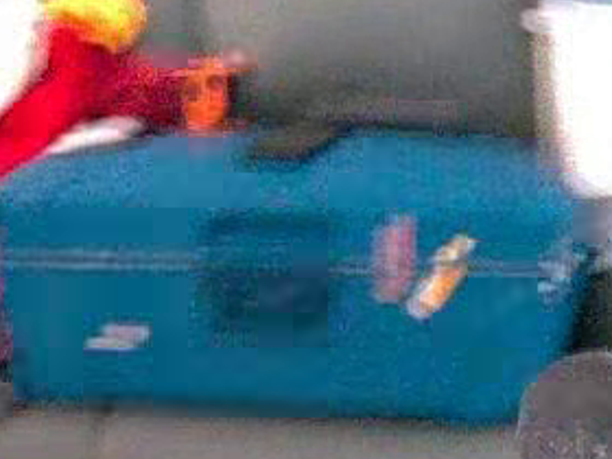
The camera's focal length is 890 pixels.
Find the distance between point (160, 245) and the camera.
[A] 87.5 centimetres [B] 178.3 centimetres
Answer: A
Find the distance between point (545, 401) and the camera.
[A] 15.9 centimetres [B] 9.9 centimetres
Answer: B
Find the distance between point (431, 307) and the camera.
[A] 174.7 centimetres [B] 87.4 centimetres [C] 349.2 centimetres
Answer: B
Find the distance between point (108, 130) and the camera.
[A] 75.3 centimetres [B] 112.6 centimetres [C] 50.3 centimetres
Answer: B
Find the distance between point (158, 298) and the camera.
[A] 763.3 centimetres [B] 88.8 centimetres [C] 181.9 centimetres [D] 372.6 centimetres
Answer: B
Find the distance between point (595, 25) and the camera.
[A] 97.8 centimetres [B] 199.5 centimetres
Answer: A
